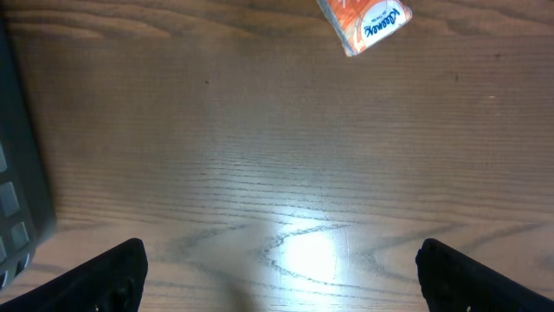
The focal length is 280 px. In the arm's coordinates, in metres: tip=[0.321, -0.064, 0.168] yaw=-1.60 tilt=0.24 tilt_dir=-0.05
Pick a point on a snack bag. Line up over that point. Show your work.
Snack bag: at (364, 20)
Spot straight below the gripper: (277, 151)
Error right in the picture ≈ 0.066 m
Error up in the picture ≈ 0.110 m
Picture right, in the arm's axes = (cos(yaw), sin(yaw)) = (cos(-1.60), sin(-1.60)) = (-0.029, -1.000)
Picture up, in the arm's axes = (-sin(yaw), cos(yaw)) = (1.000, -0.029)
Move = error right · picture right + error up · picture up = 0.066 · (-0.029, -1.000) + 0.110 · (1.000, -0.029) = (0.108, -0.069) m
Goal = tip + move = (0.321, -0.064) + (0.108, -0.069) = (0.429, -0.133) m
Length of the move = √(0.108² + (-0.069)²) = 0.128 m
Lined up already (within 0.02 m)? 0.128 ≥ 0.02, so no
